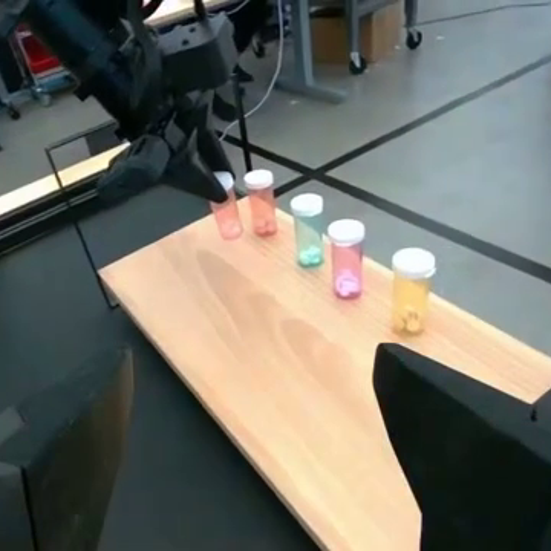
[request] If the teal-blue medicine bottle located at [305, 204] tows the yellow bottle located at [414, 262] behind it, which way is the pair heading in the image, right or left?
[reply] left
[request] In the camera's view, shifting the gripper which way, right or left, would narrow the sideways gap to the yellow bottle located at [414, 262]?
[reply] right
